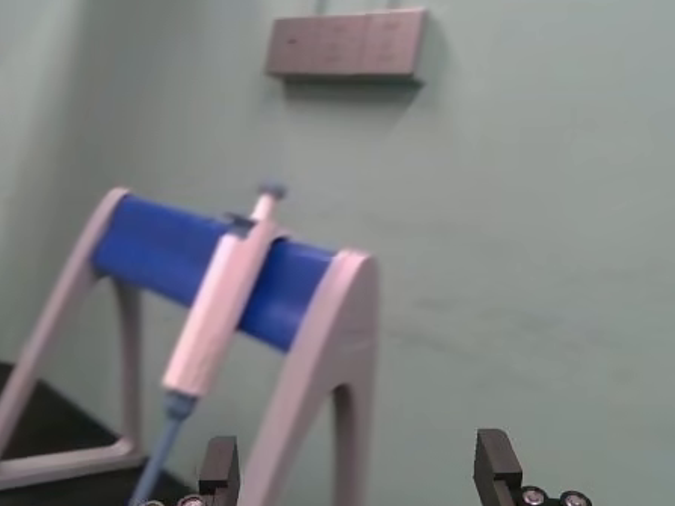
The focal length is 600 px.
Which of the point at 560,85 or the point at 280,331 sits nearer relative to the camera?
the point at 280,331

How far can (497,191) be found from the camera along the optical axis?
2.368ft

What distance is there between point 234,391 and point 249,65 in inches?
21.07

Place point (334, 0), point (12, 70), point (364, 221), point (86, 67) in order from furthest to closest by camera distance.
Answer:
point (12, 70) > point (86, 67) > point (334, 0) > point (364, 221)

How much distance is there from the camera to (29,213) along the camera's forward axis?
1.386 m

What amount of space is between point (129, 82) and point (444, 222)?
0.768 m

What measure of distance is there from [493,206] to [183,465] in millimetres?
665

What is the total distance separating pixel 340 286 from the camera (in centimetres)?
35.0

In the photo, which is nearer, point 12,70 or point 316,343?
point 316,343

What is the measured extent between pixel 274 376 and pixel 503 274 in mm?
378

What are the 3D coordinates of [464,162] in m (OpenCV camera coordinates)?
(0.159, -0.114, 0.750)

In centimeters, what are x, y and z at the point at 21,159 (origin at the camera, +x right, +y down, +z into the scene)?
(-77.6, -23.1, 143.2)

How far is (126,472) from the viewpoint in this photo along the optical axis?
58.7 cm

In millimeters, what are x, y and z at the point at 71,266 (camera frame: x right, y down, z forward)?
(-234, 12, 518)

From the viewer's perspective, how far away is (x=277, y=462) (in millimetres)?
332

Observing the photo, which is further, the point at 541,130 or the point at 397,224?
the point at 397,224

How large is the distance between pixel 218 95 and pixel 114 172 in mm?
316

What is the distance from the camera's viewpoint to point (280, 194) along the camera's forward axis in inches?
15.68

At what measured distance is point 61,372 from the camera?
4.110ft

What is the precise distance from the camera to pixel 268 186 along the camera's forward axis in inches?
15.57

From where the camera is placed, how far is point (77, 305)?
1.708ft

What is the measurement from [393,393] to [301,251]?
44.7cm

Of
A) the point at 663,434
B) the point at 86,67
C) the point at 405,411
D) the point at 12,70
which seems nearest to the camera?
the point at 663,434
